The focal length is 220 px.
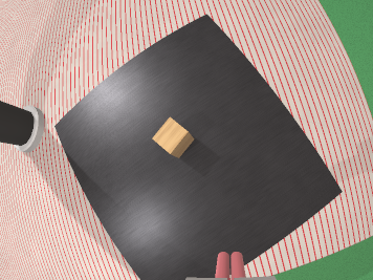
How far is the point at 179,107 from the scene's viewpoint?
0.337 m

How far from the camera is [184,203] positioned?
0.311 metres

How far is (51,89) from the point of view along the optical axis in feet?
1.308

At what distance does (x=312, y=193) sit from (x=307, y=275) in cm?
85.5

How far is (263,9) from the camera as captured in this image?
34.8 cm

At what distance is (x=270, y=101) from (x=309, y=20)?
0.628 feet

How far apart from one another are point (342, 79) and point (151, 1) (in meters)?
0.382

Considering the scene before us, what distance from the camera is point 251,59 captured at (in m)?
0.333

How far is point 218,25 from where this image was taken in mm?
355

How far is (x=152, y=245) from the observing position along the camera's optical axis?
0.308m

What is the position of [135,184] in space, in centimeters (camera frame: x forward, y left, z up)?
(32.9, 7.8, -6.3)

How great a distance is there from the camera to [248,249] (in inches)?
11.08

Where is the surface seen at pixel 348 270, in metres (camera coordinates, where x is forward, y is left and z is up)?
(0.761, -0.781, -0.639)

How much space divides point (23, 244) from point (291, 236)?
521 mm

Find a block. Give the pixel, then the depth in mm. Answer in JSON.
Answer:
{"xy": [173, 138], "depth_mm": 277}
